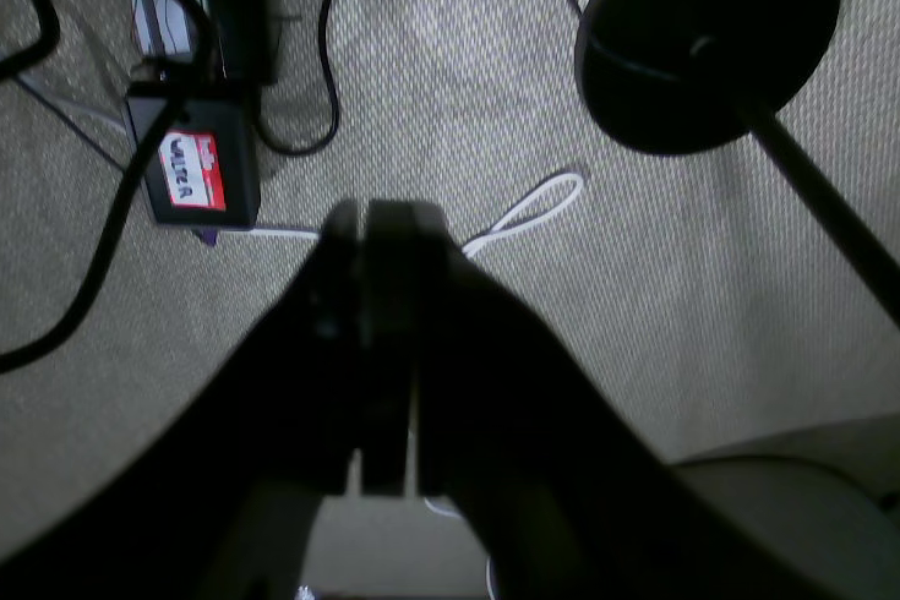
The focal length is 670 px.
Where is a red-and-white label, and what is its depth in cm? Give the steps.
Pixel: (191, 168)
Edges: (185, 132), (197, 207)
Size in the image = √((197 − 185)² + (207 − 132)²) = 76 px
Actual size ≈ 7.0 cm
Depth = focal length × actual size / size in the image = 670 × 7.0 / 76 = 61.7 cm
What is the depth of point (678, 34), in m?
0.572
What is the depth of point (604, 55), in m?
0.585
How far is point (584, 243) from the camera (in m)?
0.747
